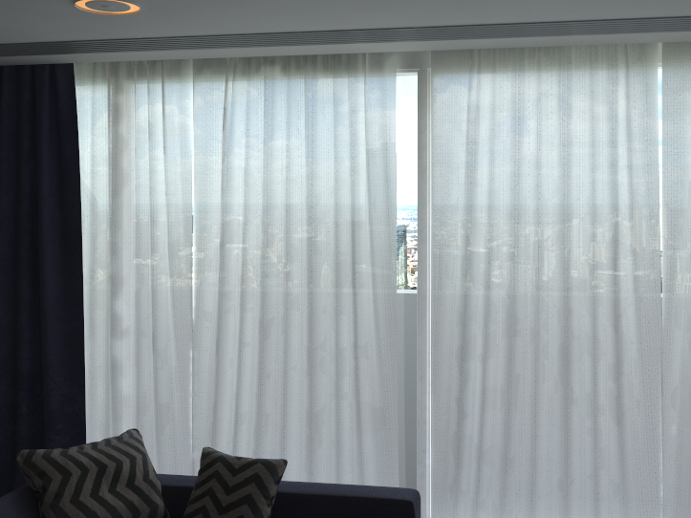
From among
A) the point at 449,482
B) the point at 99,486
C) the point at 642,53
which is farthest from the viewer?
the point at 449,482

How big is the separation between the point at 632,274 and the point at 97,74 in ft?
9.90

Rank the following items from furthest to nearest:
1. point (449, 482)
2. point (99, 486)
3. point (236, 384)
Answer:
1. point (236, 384)
2. point (449, 482)
3. point (99, 486)

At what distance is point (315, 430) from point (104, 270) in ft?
4.80

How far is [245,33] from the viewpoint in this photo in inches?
152

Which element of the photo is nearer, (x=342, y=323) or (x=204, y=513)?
(x=204, y=513)

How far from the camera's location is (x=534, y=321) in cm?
411

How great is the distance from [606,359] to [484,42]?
1642 millimetres

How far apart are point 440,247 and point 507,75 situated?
92 centimetres

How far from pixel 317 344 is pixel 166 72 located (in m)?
1.67

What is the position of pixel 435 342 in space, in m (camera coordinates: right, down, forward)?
(0.45, 0.42, 4.23)

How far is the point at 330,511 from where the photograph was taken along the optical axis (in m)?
3.77

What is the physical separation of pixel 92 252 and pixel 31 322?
20.2 inches

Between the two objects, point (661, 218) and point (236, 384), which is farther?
point (236, 384)

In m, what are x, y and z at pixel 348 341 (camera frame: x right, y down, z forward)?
(0.02, 0.43, 4.42)

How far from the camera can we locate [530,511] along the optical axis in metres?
4.14

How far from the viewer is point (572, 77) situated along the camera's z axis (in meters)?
4.00

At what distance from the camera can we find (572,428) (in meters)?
4.08

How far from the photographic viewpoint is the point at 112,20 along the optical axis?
360 centimetres

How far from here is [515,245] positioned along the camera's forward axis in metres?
4.08

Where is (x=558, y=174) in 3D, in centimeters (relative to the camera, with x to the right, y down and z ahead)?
(104, -41, 405)

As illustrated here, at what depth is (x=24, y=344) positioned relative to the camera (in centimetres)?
473

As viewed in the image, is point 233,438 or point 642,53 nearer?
point 642,53
